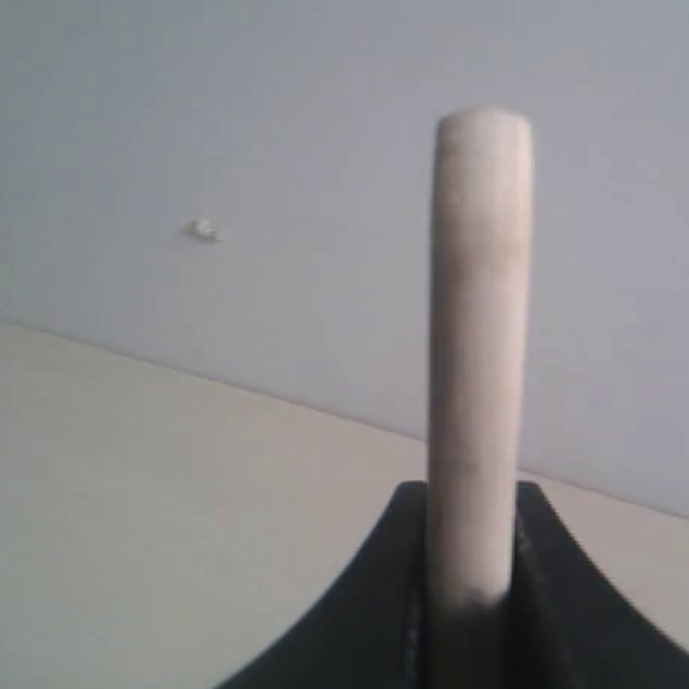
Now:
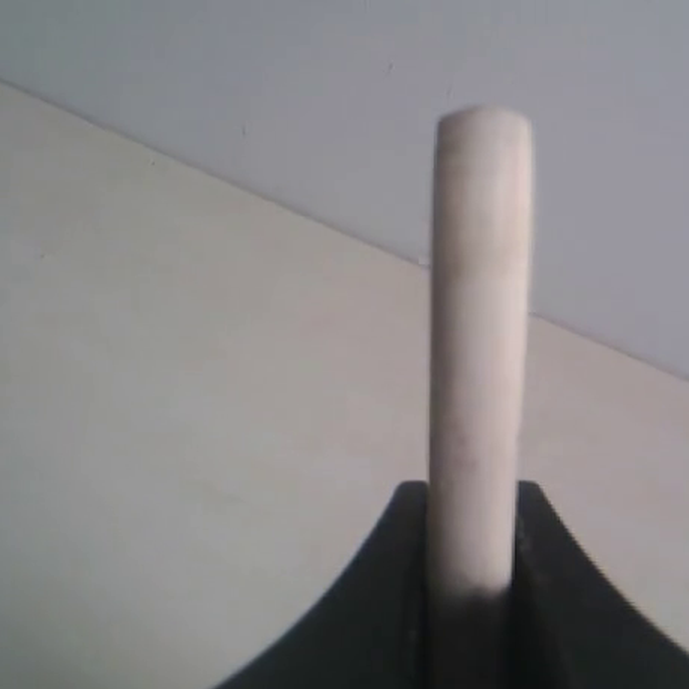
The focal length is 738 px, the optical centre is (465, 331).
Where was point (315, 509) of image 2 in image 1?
out of view
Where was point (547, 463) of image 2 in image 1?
hidden
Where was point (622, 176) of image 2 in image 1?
[658, 354]
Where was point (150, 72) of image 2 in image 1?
[240, 321]
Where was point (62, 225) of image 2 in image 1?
[167, 458]
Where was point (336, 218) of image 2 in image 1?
[404, 424]
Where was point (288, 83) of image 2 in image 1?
[361, 314]
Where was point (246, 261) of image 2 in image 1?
[330, 472]
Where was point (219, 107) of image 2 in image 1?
[300, 341]
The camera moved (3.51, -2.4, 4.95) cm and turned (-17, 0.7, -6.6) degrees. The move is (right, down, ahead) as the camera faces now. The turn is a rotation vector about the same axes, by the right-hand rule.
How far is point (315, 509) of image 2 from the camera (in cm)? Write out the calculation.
In image 1: out of view, so can't triangulate
Depth by eye ≈ 36.0 cm
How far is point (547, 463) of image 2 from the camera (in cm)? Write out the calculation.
In image 1: hidden, so can't triangulate
Depth by eye ≈ 40.9 cm
